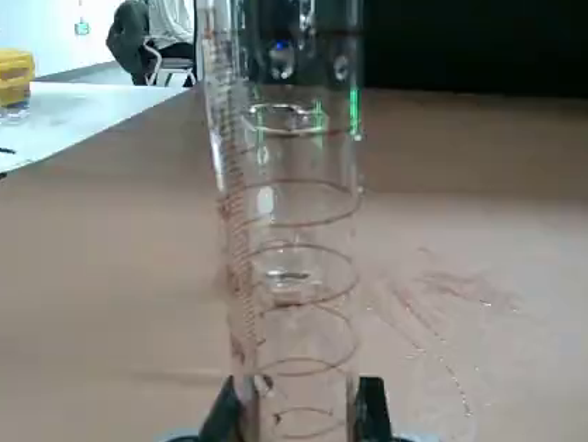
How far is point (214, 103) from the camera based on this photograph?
0.09 m

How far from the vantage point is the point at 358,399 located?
0.13 m

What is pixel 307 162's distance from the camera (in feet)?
0.28

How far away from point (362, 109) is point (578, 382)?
32.36 inches

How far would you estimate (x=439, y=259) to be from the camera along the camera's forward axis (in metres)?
0.44

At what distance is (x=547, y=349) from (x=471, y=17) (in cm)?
108.3

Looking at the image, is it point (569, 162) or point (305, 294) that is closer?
point (305, 294)

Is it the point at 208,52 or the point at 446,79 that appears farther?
the point at 446,79

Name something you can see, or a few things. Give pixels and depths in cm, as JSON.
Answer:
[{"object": "graduated cylinder", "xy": [293, 235], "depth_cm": 9.0}]

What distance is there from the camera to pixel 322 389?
0.340ft

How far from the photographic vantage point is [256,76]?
0.08 metres

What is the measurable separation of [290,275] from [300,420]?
3.3 centimetres

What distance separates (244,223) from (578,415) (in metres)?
0.26

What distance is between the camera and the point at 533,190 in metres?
0.61

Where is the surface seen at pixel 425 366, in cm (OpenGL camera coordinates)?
(7.7, -8.5, -31.2)

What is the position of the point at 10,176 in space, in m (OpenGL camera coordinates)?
(-0.320, 0.050, -0.642)

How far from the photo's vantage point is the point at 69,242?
0.47 m

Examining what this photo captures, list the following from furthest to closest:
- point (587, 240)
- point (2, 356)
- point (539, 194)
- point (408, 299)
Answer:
point (539, 194), point (587, 240), point (408, 299), point (2, 356)
